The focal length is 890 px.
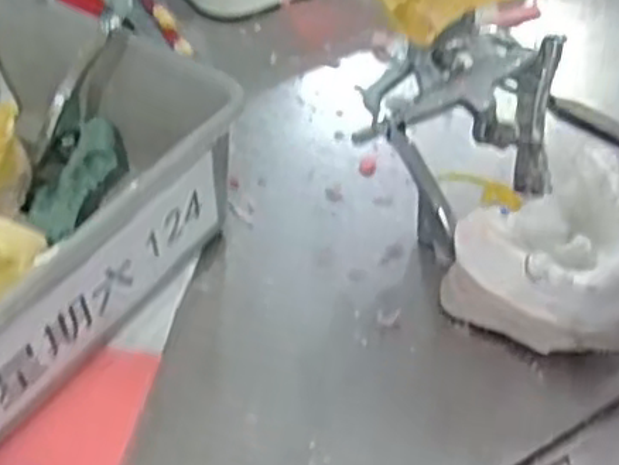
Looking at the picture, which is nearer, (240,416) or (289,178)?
(240,416)

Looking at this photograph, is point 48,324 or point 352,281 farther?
point 352,281

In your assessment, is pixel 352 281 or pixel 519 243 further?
pixel 352 281

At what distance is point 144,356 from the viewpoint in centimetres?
32.1

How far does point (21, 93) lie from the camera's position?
400 mm

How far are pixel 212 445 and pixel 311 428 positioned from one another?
0.033 meters

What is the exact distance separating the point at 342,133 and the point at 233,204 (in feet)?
0.204

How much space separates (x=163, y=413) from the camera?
30.6cm

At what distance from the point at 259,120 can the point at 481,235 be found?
13.9 centimetres

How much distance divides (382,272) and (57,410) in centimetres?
12.5

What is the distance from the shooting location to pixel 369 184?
37.4 centimetres

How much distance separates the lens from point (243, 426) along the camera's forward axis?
30.4 cm

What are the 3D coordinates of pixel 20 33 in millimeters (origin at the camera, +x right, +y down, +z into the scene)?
(-118, -83, 377)

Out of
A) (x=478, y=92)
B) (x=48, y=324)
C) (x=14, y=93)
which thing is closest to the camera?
(x=48, y=324)

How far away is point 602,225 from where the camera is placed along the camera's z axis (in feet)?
1.031

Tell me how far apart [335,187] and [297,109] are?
0.183 ft

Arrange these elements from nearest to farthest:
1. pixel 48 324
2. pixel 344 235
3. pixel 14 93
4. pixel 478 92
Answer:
pixel 48 324 → pixel 478 92 → pixel 344 235 → pixel 14 93

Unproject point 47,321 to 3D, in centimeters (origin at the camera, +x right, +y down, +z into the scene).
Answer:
(-8.1, 2.7, 28.6)

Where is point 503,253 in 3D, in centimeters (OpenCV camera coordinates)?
(6.7, 0.7, 30.2)

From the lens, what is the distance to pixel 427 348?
1.059ft

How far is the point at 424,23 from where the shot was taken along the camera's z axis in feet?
0.927

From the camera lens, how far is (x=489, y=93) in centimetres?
32.4
